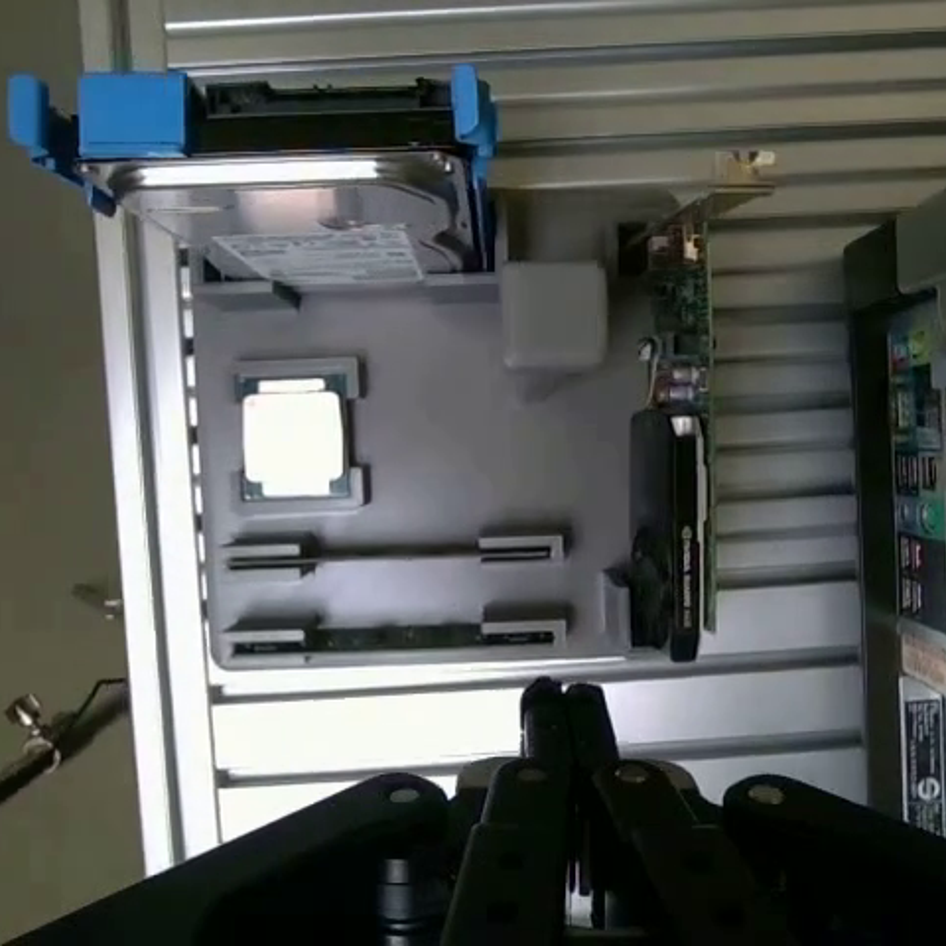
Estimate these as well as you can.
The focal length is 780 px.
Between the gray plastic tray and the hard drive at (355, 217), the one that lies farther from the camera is the gray plastic tray.
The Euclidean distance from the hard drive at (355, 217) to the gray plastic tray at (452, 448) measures 13.0 cm.
